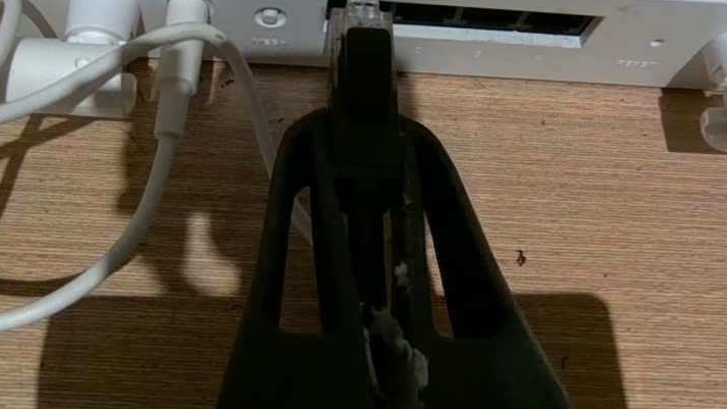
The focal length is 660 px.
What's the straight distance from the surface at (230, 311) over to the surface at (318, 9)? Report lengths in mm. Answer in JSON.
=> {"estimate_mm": 62}
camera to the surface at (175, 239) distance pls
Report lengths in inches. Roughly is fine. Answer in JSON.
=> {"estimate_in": 5}
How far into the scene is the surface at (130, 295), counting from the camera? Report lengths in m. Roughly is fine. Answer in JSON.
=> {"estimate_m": 0.13}
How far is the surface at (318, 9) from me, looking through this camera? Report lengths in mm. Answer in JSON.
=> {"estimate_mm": 127}
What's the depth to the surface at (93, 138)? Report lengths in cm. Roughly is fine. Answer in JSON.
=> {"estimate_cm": 14}
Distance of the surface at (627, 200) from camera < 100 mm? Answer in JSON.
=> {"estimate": false}
